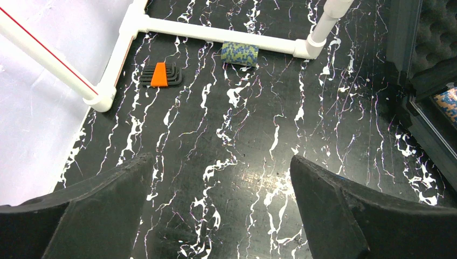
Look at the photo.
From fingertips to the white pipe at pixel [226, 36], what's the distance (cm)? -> about 36.3cm
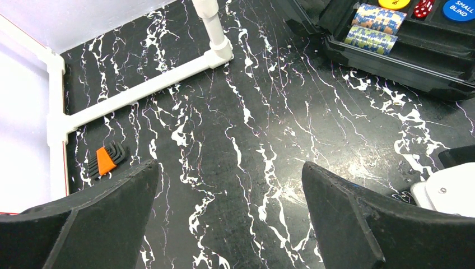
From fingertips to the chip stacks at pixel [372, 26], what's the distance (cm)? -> about 37.3cm
